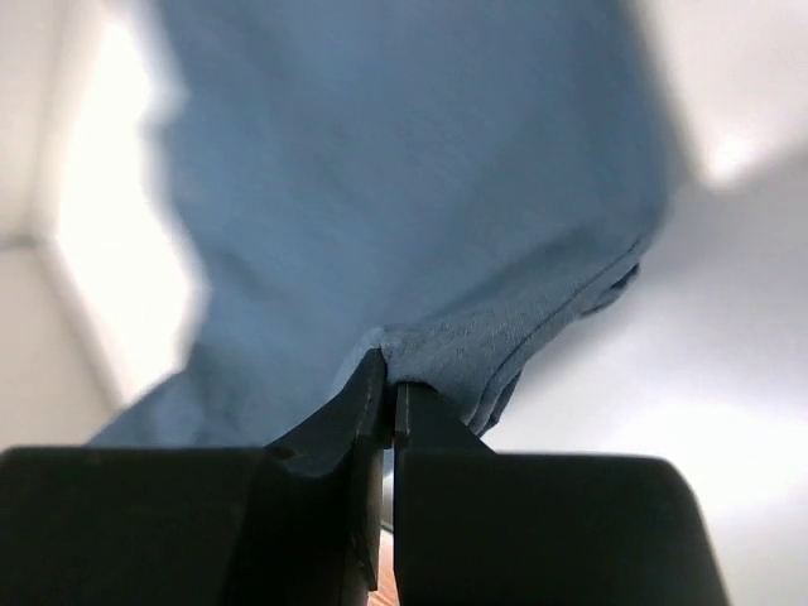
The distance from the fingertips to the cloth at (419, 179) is thirteen centimetres.
